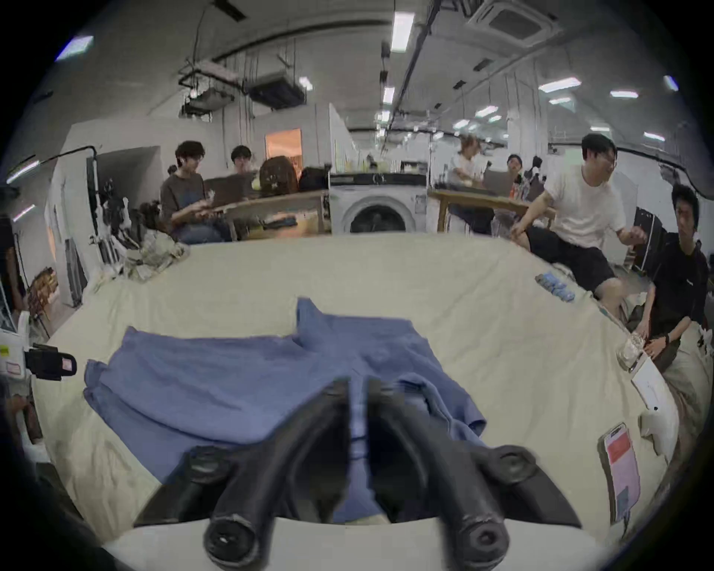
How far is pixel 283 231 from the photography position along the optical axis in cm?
160.6

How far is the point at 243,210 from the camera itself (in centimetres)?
125.1

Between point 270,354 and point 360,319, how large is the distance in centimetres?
15.7

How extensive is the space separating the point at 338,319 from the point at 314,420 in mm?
288

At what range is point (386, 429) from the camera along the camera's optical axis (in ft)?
0.22

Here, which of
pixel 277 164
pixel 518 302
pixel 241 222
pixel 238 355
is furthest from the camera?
pixel 241 222

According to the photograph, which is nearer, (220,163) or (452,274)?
(452,274)

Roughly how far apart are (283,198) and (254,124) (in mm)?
5845

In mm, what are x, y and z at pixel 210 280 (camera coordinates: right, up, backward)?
(-439, 16, -537)

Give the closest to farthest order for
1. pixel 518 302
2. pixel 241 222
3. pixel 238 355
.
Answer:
pixel 238 355 → pixel 518 302 → pixel 241 222

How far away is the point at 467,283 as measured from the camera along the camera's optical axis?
1.531 ft

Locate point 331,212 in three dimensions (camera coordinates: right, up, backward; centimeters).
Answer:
(-15.0, 44.2, -121.9)

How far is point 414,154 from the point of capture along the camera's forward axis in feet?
20.76

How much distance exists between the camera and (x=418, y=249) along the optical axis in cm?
69.1

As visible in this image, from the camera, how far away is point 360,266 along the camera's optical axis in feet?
1.88

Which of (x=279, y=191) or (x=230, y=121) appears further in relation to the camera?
(x=230, y=121)

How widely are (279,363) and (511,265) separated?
27.52 inches

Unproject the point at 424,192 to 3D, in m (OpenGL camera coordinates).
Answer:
(0.395, 0.546, -1.125)

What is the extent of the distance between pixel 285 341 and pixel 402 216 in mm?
1118

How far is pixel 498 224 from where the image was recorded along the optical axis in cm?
185.4

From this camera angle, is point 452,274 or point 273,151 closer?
point 452,274

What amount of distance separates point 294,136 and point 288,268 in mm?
6118

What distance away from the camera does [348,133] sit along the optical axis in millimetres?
6013
